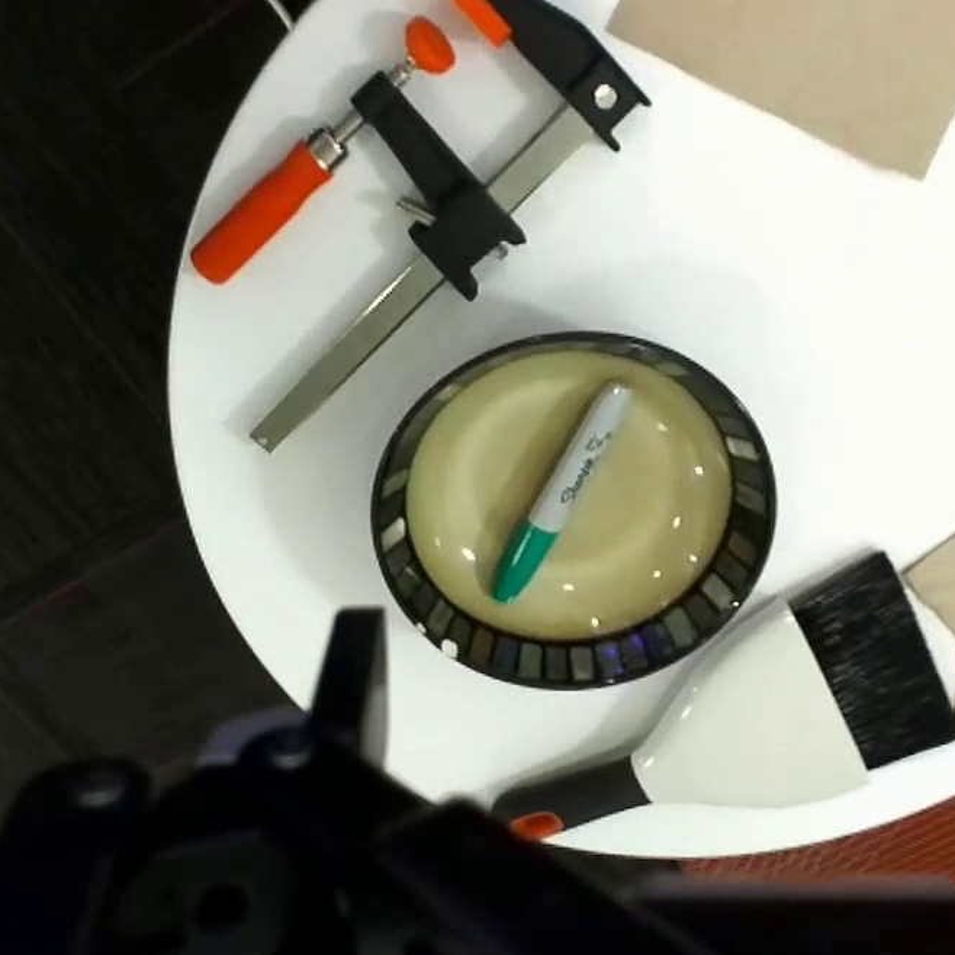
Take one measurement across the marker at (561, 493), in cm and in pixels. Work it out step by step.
Real size ≈ 12.8 cm
Opposite edges: (497, 601), (624, 387)
Apparent size = √((624 - 497)² + (601 - 387)²) = 249 px
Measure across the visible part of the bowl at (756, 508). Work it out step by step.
Real size ≈ 19.9 cm
Opposite edges: (372, 534), (774, 487)
Apparent size = √((774 - 372)² + (534 - 487)²) = 405 px
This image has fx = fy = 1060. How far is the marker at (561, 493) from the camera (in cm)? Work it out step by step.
Distance = focal length × real size / apparent size = 1060 × 12.8 / 249 = 54.5 cm
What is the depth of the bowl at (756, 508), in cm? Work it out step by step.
Distance = focal length × real size / apparent size = 1060 × 19.9 / 405 = 52.1 cm
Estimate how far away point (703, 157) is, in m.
0.500
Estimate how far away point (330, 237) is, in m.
0.510
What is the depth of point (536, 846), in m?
0.093
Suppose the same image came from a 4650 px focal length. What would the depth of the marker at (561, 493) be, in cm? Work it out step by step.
Distance = focal length × real size / apparent size = 4650 × 12.8 / 249 = 239.0 cm
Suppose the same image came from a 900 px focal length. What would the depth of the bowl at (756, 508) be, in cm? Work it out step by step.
Distance = focal length × real size / apparent size = 900 × 19.9 / 405 = 44.2 cm
